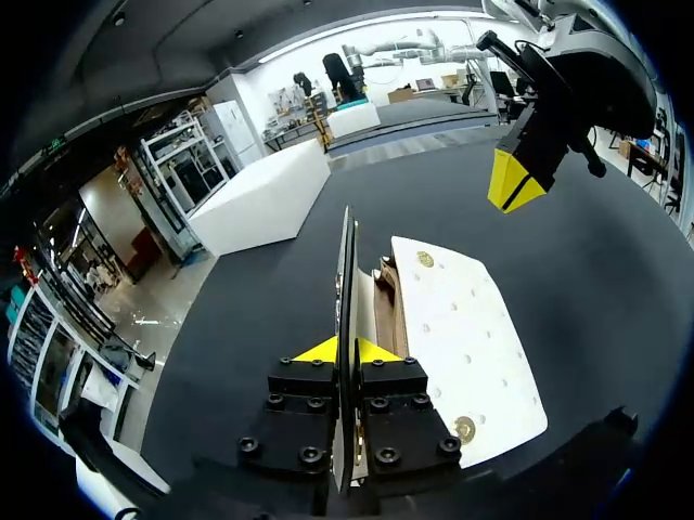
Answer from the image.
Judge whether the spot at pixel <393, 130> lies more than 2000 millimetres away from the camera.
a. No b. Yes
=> a. No
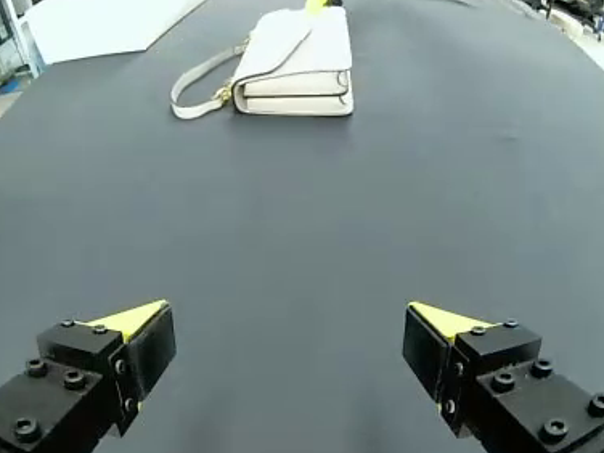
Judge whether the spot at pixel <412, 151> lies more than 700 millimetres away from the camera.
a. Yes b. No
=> b. No
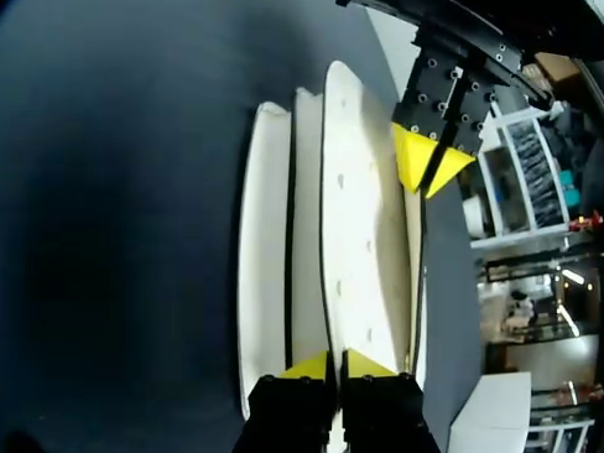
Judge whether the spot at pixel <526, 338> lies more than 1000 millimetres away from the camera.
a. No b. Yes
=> b. Yes
